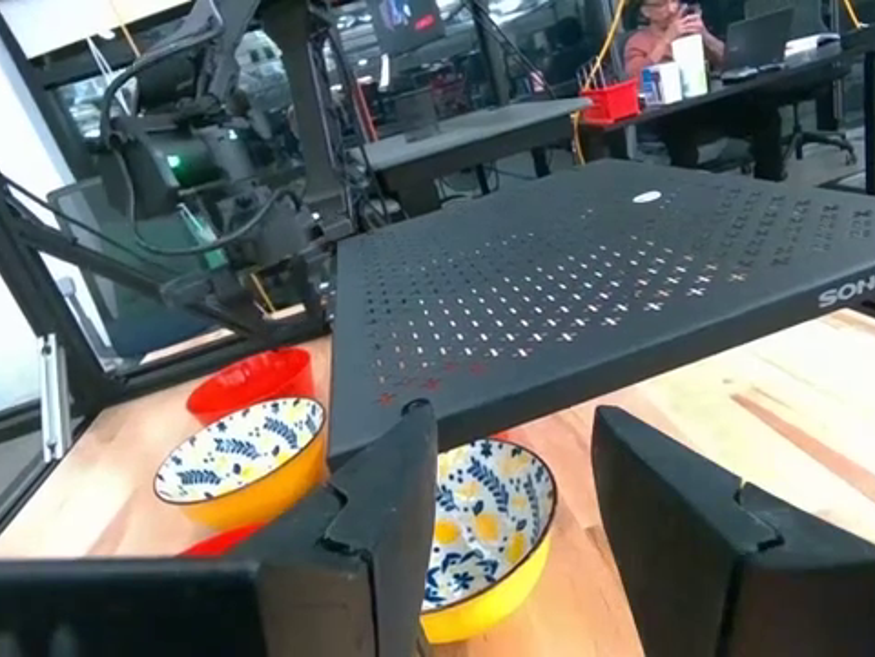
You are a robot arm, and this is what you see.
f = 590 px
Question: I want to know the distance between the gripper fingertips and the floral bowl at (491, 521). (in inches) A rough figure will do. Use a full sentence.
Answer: The floral bowl at (491, 521) sits 9 inches from the gripper's fingertips.

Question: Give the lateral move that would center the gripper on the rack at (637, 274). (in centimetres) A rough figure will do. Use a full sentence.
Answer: Lining my fingers up with the rack at (637, 274) takes a sideways move of 6 centimetres to the right.

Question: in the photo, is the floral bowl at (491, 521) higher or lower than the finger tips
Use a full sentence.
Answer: The floral bowl at (491, 521) is lower in the photo.

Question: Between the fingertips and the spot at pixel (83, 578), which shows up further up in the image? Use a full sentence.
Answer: The fingertips are further up in the image.

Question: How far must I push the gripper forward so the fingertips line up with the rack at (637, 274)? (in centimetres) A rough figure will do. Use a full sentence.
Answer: In the pointing direction, the distance still to close between the jaws and the rack at (637, 274) is 13 centimetres.

